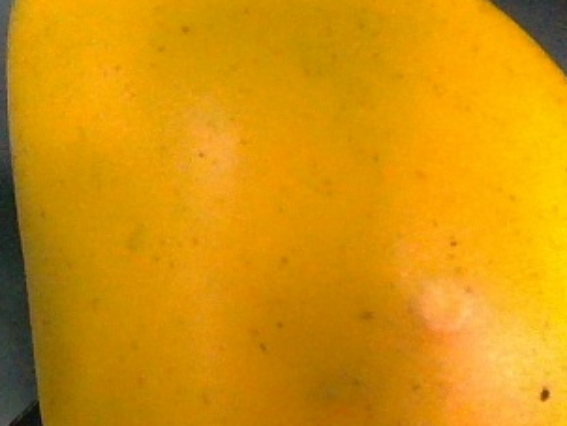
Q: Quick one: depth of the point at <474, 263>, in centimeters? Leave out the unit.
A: 6.2
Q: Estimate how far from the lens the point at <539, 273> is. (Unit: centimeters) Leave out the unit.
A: 6.4
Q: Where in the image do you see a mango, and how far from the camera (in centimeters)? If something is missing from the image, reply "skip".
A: <325, 318>, 6.1 cm
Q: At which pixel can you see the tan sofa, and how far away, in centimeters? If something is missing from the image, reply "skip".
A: skip
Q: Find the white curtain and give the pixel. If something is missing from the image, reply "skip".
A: skip
